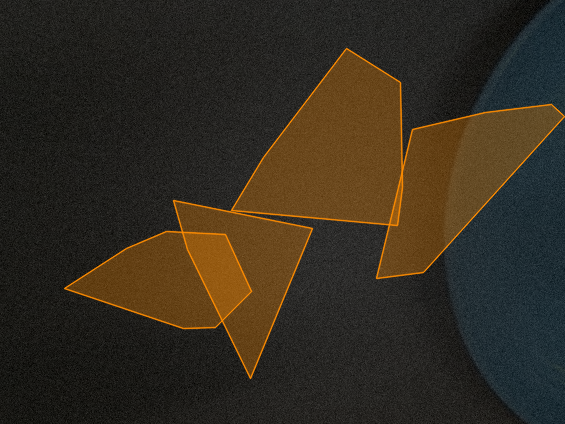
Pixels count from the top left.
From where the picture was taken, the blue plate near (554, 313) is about 26.3 cm away.
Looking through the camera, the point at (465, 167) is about 22.8 cm away.
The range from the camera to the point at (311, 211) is 24.9 cm.
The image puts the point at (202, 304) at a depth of 25.4 cm.
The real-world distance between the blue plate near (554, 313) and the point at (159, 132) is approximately 16.0 cm.
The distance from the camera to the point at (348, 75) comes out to 23.9 cm.
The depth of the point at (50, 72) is 23.2 cm.
